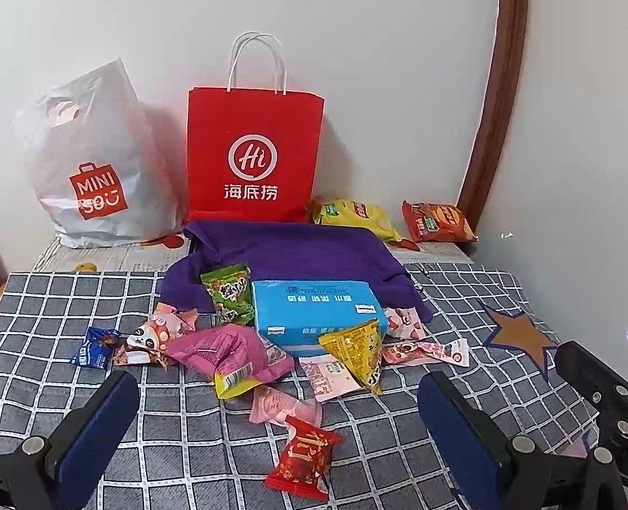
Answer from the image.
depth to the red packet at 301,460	24.8 cm
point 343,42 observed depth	57.4 cm
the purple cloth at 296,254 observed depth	58.8 cm
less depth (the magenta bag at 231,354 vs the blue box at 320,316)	the magenta bag
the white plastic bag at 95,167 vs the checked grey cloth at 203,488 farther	the white plastic bag
